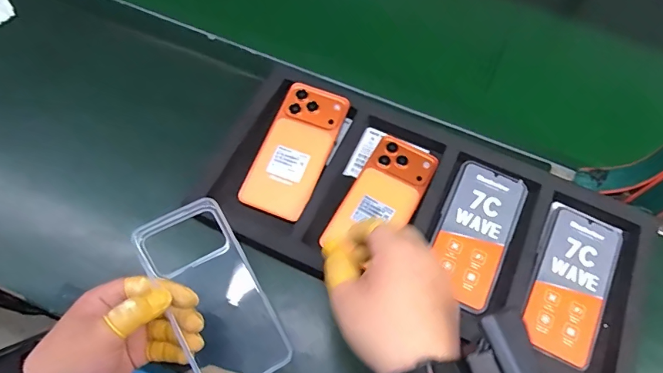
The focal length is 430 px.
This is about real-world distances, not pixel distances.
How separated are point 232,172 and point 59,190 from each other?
0.719ft

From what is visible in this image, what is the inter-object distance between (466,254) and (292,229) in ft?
0.621

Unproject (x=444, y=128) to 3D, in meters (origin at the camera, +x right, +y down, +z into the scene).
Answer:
(0.140, -0.072, 0.529)

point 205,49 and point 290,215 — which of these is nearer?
point 290,215

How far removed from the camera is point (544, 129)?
78.0 cm

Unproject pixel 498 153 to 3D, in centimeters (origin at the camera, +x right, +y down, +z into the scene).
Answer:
(20.1, -4.0, 51.2)

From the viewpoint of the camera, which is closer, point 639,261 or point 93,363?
point 93,363

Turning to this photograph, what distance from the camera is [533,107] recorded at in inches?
31.13

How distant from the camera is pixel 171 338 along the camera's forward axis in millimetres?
410

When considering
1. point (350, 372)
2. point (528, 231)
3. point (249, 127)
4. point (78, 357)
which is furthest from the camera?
point (249, 127)

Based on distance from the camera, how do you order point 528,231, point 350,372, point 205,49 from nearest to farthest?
point 350,372, point 528,231, point 205,49

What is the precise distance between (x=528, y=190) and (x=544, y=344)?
172 mm

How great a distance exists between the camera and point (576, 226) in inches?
18.55

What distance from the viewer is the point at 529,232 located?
469 millimetres

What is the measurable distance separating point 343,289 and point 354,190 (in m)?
0.188

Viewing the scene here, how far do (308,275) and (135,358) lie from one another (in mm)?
179

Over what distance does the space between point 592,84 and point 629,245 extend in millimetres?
404

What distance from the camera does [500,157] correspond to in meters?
0.508

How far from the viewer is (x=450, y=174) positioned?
497 millimetres

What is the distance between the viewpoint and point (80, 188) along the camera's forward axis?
0.545m

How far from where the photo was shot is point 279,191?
488 millimetres

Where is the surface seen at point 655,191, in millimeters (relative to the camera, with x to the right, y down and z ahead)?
(348, 5, 445)
